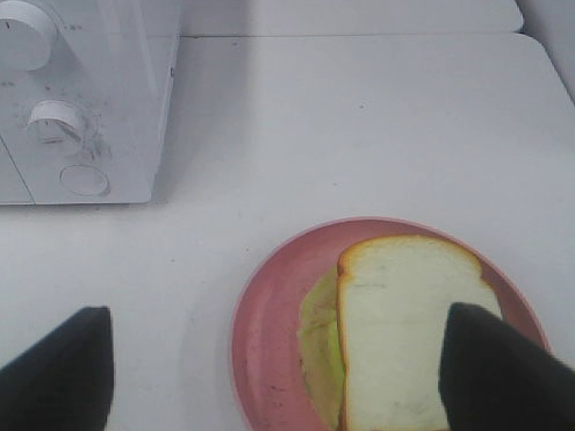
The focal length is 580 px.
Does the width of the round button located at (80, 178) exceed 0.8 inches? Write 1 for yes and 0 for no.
1

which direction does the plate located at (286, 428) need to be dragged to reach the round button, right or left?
Left

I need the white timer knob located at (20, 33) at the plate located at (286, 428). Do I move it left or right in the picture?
Right

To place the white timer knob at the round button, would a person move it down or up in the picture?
Down

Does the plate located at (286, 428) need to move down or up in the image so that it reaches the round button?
Up

